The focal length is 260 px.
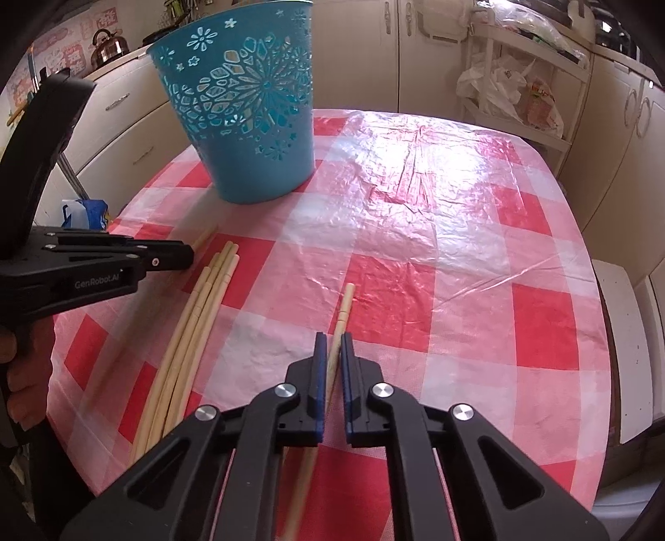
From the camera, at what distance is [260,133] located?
154 millimetres

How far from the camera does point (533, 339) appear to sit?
117mm

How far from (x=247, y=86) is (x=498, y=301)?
0.206 metres

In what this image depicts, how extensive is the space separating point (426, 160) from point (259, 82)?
0.566 ft

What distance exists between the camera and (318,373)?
0.091 meters

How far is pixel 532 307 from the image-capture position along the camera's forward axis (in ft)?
0.422

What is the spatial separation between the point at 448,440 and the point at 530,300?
123 mm

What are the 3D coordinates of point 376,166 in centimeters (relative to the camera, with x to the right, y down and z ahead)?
(4.0, -10.6, 22.3)

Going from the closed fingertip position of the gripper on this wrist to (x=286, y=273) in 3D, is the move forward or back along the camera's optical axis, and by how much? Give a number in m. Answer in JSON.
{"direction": "forward", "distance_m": 0.033}

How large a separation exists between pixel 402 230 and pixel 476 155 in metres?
0.158

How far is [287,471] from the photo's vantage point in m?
0.095

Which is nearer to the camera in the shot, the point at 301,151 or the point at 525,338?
the point at 525,338

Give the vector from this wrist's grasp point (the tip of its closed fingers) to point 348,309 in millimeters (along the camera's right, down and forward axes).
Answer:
(7, -19, 15)

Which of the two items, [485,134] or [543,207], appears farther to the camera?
[485,134]

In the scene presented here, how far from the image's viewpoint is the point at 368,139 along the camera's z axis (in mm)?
256

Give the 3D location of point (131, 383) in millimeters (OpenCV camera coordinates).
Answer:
(-137, 71, 121)

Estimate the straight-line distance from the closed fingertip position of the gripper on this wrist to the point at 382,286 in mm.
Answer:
48

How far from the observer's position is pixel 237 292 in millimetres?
157

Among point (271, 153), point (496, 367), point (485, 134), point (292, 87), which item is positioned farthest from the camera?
point (485, 134)

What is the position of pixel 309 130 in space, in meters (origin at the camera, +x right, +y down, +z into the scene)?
(-0.021, -0.122, 0.185)

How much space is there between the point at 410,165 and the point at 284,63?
150mm

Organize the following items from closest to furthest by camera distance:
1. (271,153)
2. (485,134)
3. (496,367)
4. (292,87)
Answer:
(496,367) → (292,87) → (271,153) → (485,134)

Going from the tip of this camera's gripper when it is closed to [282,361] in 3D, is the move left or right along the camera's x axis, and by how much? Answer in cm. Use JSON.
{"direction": "left", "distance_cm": 2.9}

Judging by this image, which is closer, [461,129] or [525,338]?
[525,338]

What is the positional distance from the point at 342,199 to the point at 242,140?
91mm

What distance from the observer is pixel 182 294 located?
0.521 feet

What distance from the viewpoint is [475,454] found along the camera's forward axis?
4.7 centimetres
